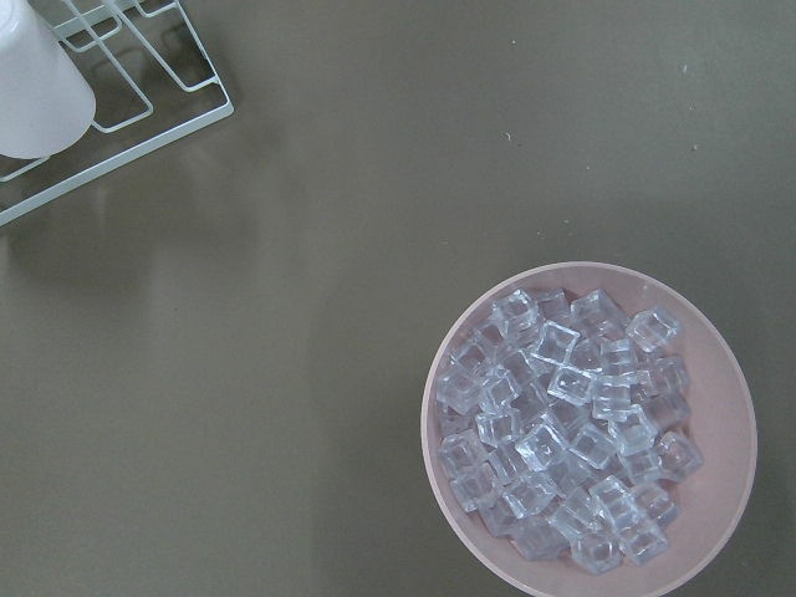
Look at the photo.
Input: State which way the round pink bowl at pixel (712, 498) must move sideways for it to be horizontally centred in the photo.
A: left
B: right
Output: A: left
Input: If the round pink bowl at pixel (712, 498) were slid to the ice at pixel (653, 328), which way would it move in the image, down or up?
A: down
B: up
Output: B: up
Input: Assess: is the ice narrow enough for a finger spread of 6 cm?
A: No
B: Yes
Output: B: Yes
